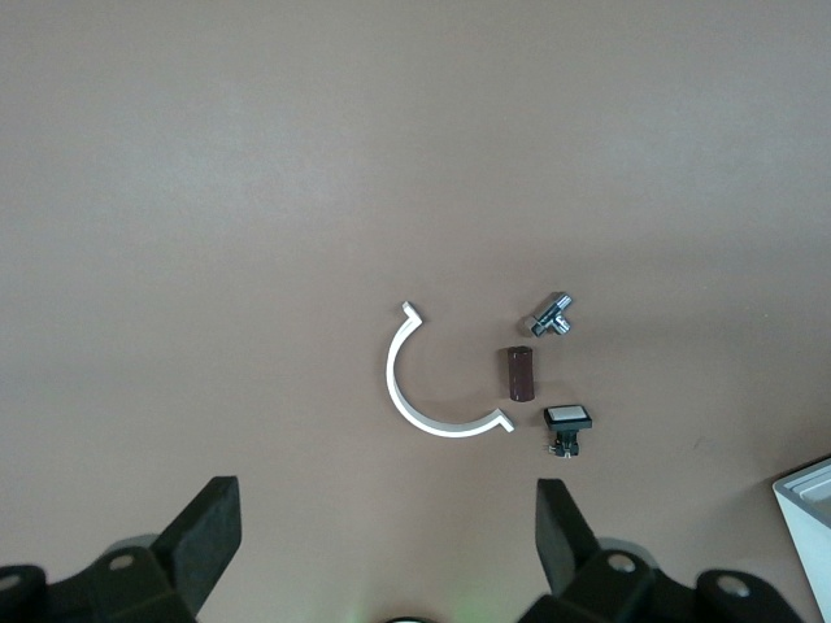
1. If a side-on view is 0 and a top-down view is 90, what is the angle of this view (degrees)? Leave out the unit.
79
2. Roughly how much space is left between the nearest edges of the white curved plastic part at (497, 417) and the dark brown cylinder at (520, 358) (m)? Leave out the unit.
0.02
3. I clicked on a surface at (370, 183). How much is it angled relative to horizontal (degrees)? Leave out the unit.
0
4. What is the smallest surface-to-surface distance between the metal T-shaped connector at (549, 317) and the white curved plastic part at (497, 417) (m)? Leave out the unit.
0.09
